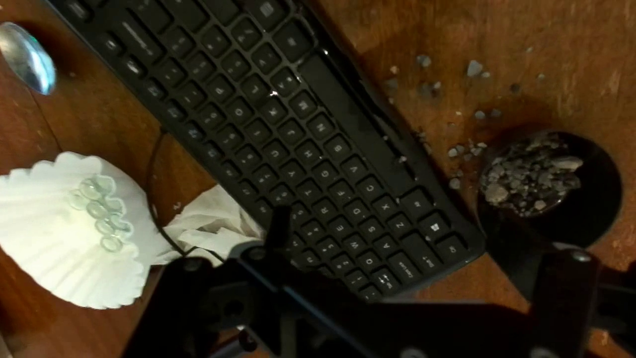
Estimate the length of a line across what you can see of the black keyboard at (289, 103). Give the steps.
Real size ≈ 13.3 cm
Edge pixels: (212, 175), (346, 51)
Size in pixels = √((346 - 212)² + (175 - 51)²) = 183 px
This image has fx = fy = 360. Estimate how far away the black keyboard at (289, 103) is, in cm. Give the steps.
Depth = focal length × real size / size in pixels = 360 × 13.3 / 183 = 26.2 cm
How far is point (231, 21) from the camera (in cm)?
22.8
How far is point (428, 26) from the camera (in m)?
0.225
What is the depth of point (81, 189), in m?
0.290
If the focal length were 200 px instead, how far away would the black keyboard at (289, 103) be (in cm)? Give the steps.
Depth = focal length × real size / size in pixels = 200 × 13.3 / 183 = 14.5 cm
